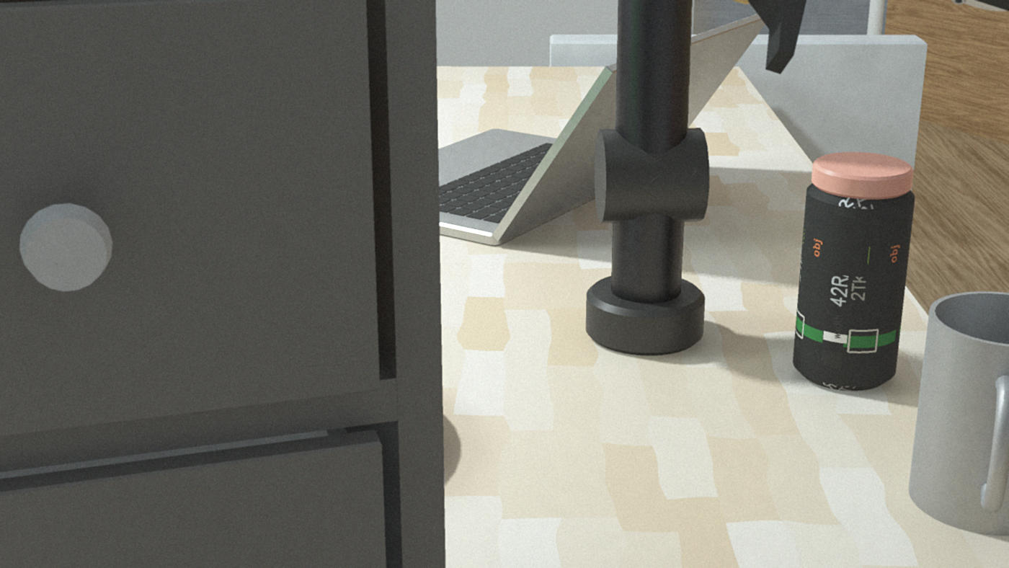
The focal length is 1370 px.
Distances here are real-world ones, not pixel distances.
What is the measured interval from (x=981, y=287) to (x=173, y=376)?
315.8cm

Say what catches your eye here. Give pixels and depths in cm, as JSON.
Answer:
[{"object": "jar", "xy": [853, 269], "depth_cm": 89.8}]

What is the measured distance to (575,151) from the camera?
1180 mm

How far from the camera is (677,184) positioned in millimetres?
952

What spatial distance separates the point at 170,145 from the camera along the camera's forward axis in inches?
17.68

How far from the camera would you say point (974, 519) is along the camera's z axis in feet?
2.488

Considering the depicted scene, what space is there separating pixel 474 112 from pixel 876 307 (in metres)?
0.862

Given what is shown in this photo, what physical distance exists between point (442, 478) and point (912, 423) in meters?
0.456

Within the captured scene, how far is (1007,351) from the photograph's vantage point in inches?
28.37

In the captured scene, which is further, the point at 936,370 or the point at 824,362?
the point at 824,362

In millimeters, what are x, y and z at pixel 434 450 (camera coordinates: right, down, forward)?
(-27, 64, 530)

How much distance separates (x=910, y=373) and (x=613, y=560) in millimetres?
332

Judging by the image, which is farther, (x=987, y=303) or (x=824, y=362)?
(x=824, y=362)

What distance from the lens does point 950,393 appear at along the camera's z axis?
2.451ft

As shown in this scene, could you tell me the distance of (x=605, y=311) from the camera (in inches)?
38.90

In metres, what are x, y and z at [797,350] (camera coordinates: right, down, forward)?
(0.203, 0.046, 0.948)

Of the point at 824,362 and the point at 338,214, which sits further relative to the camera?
the point at 824,362

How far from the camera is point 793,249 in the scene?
3.966 feet
